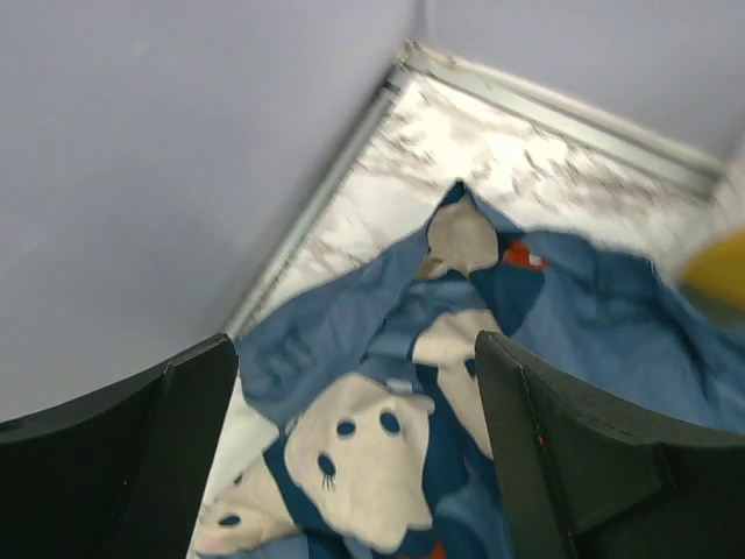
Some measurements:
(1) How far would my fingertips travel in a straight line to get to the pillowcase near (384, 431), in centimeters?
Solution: 19.3
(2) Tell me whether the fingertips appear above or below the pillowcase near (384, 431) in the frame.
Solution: above
